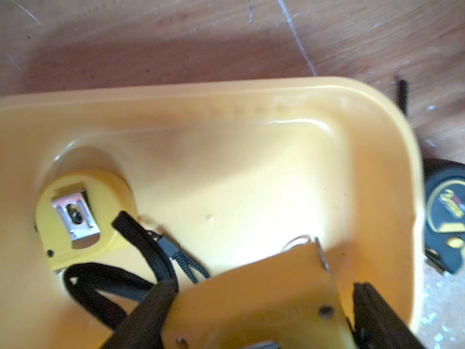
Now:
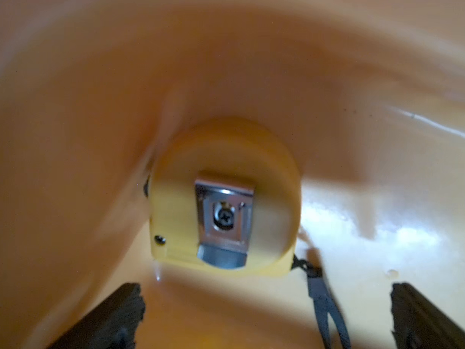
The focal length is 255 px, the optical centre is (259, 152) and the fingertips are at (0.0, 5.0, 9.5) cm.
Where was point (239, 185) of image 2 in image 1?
[73, 192]
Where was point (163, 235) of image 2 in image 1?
[51, 248]
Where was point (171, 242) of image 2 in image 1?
[57, 251]
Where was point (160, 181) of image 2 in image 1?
[38, 215]
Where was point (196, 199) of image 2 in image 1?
[58, 215]
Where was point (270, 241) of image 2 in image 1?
[109, 218]
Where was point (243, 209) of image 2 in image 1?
[80, 203]
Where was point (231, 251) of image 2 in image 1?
[89, 235]
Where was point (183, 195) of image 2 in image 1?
[51, 216]
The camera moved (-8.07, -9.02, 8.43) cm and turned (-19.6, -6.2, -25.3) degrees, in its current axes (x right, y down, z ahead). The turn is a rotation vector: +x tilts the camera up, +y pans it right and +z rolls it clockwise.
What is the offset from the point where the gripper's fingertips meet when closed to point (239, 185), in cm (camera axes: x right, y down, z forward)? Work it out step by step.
In image 1: (73, 192)
Lens distortion: small
Corrected for the turn = (73, 192) rotated by (19.6, 6.2, 25.3) degrees = (122, 30)
Parallax in y = 30 - 185 = -155 px
Pixels from centre = 30 - 152 = -122 px
Depth = (focal length · move down - pixels from centre · move ahead) / parallax = (255 · (-9.02) - (-122) · 8.43) / (-155) = (-2300.1 - (-1028.46)) / (-155) = -1271.64 / (-155) = 8.2 cm
Right of the camera = (x - centre x) · depth / focal length = (239 - 259) · 8.2 / 255 = -0.6 cm
Down from the camera = (y - centre y) · depth / focal length = (185 - 152) · 8.2 / 255 = 1.1 cm
From the fingertips = (right, down, depth) - fingertips = (-0.6, 1.1, 8.2) - (0.0, 5.0, 9.5) = (-0.6, -3.9, -1.3) cm
Between the fingers? no
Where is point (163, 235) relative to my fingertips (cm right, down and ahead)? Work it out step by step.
In image 1: (51, 248)
Lens distortion: small
Corrected for the turn = (51, 248) rotated by (19.6, 6.2, 25.3) degrees = (94, 73)
Parallax in y = 73 - 235 = -162 px
Pixels from centre = 73 - 152 = -79 px
Depth = (focal length · move down - pixels from centre · move ahead) / parallax = (255 · (-9.02) - (-79) · 8.43) / (-162) = (-2300.1 - (-665.97)) / (-162) = -1634.13 / (-162) = 10.1 cm
Right of the camera ≈ -3.8 cm
Down from the camera ≈ 3.1 cm
From the fingertips = (right, down, depth) - fingertips = (-3.8, 3.1, 10.1) - (0.0, 5.0, 9.5) = (-3.8, -1.9, 0.6) cm
Between the fingers? maybe
